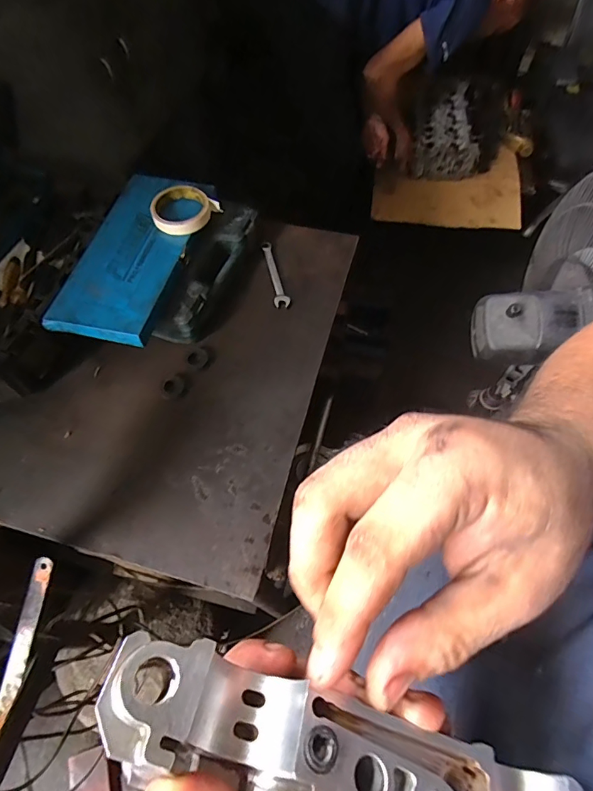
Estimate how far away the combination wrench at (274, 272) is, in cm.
75.4
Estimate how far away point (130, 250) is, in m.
0.674
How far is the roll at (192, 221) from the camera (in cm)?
70.1
